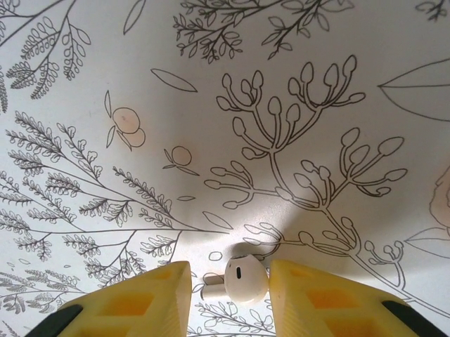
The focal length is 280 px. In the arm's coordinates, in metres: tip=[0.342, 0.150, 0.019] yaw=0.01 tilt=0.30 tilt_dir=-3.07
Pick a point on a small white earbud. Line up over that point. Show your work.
Small white earbud: at (246, 286)
Spot straight below the gripper: (232, 267)
Error right in the image ≈ 0.006 m
Error up in the image ≈ -0.005 m
Image right, in the arm's axes = (cos(yaw), sin(yaw)) = (cos(0.01), sin(0.01)) = (1.000, 0.010)
Image up, in the arm's axes = (-sin(yaw), cos(yaw)) = (-0.010, 1.000)
Move = error right × image right + error up × image up = 0.006 × (1.000, 0.010) + (-0.005) × (-0.010, 1.000) = (0.006, -0.005) m
New position = tip + move = (0.342, 0.150) + (0.006, -0.005) = (0.348, 0.145) m
Length of the move = √(0.006² + (-0.005)²) = 0.008 m
Lined up to begin with (within 0.02 m)? 0.008 < 0.02, so yes
